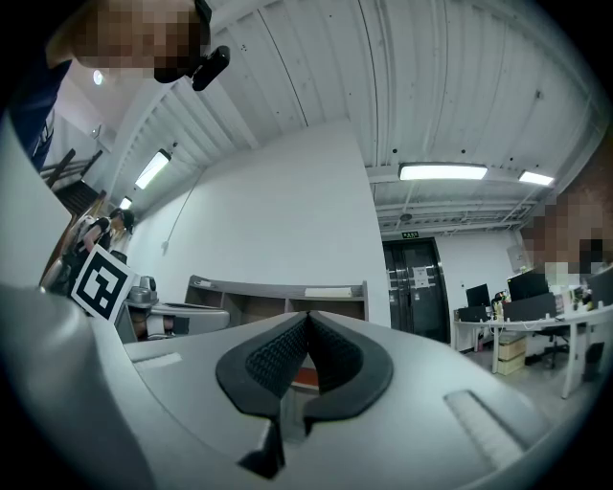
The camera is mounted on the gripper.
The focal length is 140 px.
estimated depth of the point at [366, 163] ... 1.68 meters.
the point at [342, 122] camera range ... 1.14 meters.
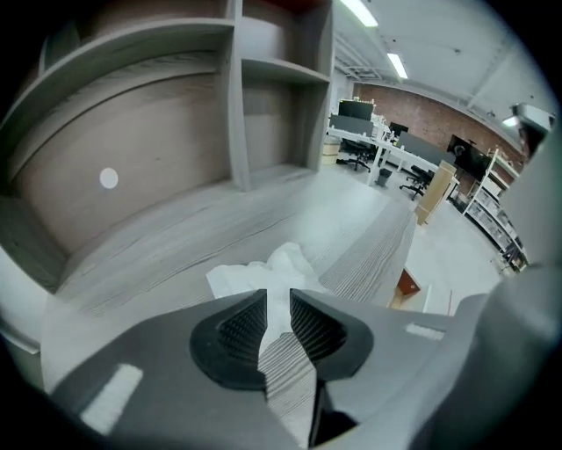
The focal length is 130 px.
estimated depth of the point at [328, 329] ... 0.06 meters.
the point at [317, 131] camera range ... 0.34 meters.
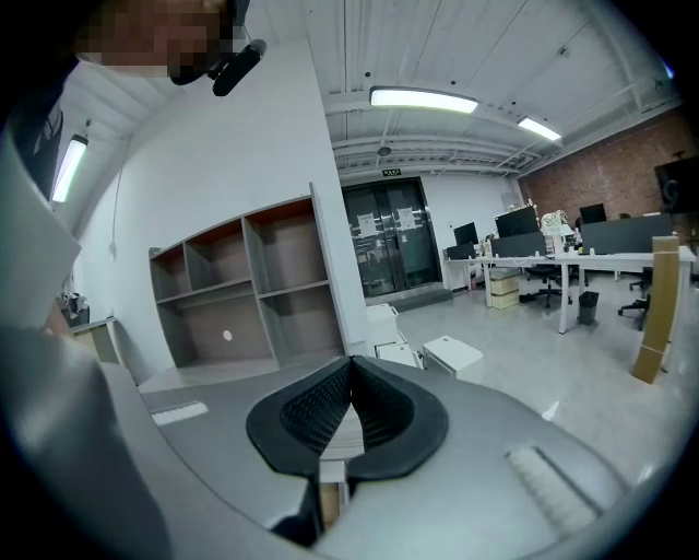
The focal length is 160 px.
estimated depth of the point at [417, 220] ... 3.30 meters.
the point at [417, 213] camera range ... 3.29 meters.
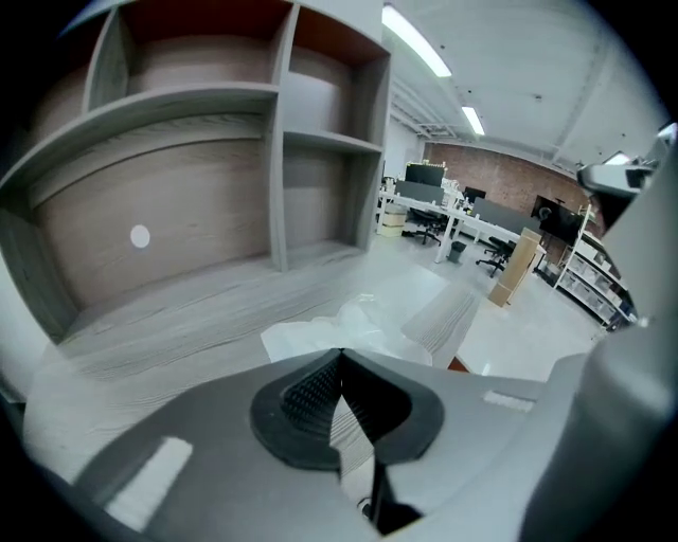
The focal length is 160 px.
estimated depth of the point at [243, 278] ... 0.30 meters.
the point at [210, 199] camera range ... 0.27 meters.
